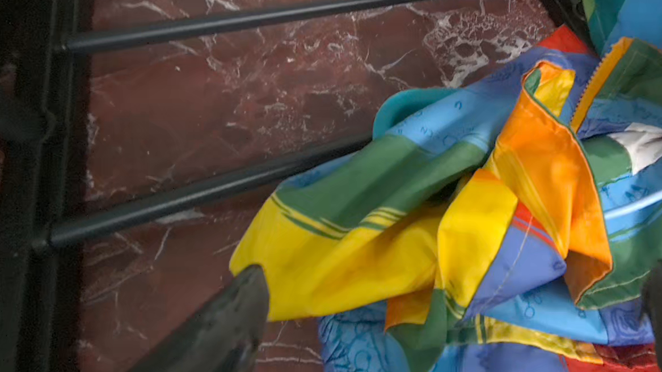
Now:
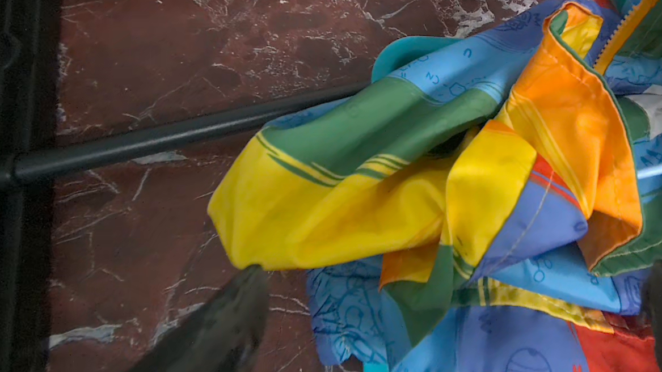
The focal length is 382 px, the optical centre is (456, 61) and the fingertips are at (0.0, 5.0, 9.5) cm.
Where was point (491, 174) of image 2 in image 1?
[477, 222]
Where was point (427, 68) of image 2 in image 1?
[421, 123]
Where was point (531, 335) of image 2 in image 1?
[524, 369]
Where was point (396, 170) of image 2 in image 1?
[395, 221]
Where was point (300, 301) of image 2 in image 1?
[313, 350]
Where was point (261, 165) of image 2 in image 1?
[276, 224]
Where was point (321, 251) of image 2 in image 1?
[330, 299]
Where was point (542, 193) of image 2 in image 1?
[522, 237]
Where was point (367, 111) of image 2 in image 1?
[368, 167]
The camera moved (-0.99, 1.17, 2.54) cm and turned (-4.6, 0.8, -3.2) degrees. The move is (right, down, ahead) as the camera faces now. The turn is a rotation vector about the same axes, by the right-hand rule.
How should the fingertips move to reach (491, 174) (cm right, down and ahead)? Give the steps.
Match in image 1: (477, 222)
Lens distortion: small
Without the rotation = (477, 222) rotated by (4.6, -0.8, 3.2) degrees = (463, 188)
Shift in x = 463 - 491 = -28 px
Pixels from centre = 463 - 456 = 7 px
Depth = (focal length * move right - pixels from centre * move ahead) / shift = (382 * (-0.99) - 7 * 2.54) / (-28) = (-378.18 - 17.78) / (-28) = -395.96 / (-28) = 14.1 cm
Right of the camera ≈ 1.3 cm
Down from the camera ≈ 3.9 cm
From the fingertips = (right, down, depth) - fingertips = (1.3, 3.9, 14.1) - (0.0, 5.0, 9.5) = (1.3, -1.1, 4.6) cm
Is that point where the fingertips would close? no
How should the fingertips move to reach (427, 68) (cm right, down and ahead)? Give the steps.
Match in image 1: (421, 123)
Lens distortion: small, but non-square pixels can throw off triangulation
Depth ≈ 19.7 cm
Right of the camera = (x - centre x) * depth / focal length = (427 - 456) * 19.7 / 382 = -1.5 cm
Down from the camera = (y - centre y) * depth / focal length = (68 - 61) * 19.7 / 382 = 0.4 cm
From the fingertips = (right, down, depth) - fingertips = (-1.5, 0.4, 19.7) - (0.0, 5.0, 9.5) = (-1.5, -4.6, 10.2) cm
Is that point where the fingertips would close? no
